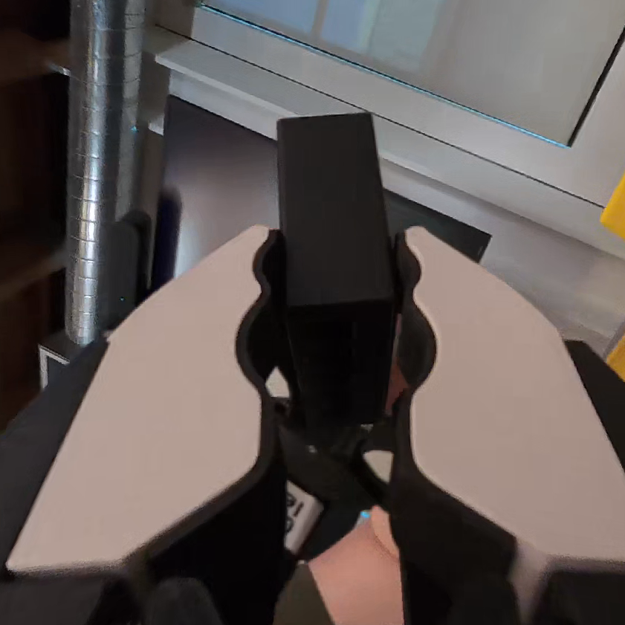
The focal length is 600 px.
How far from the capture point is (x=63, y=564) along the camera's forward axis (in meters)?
0.067

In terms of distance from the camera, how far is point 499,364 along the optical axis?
3.49 inches

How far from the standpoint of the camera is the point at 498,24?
253.0cm

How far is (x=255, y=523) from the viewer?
0.248 feet

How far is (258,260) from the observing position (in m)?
0.113

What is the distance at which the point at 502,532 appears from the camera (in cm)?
6.7
